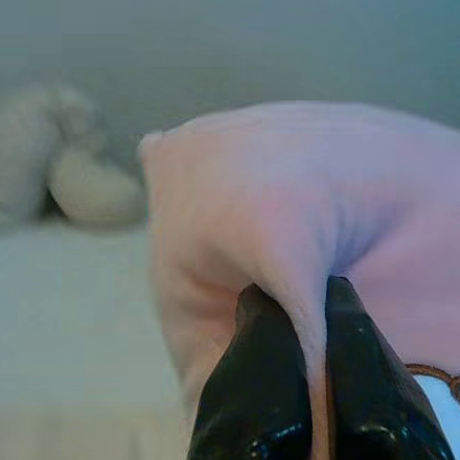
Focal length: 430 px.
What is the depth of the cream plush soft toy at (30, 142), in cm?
87.7
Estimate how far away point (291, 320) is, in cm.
7.0
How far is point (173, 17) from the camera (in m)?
0.861
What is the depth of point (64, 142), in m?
0.868
